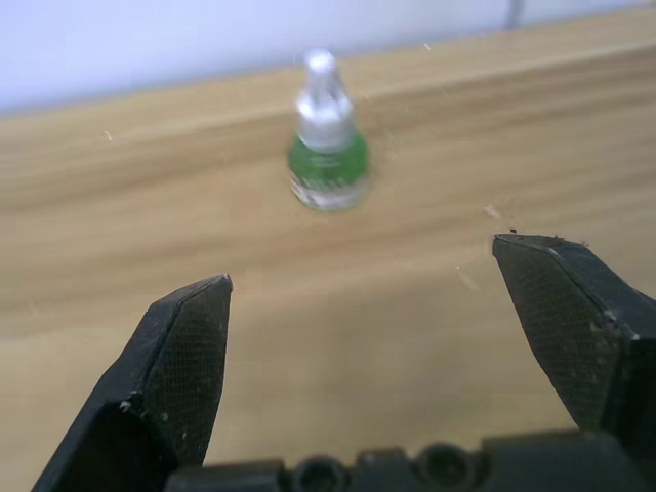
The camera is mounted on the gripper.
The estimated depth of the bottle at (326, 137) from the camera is 18.6 cm.
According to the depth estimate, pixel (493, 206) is 20.7 cm from the camera.
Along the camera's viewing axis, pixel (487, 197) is 21.1 cm out.
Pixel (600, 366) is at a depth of 6.4 cm.
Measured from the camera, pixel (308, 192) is 20.5 cm away.
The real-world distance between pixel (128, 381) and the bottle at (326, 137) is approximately 14.6 cm.
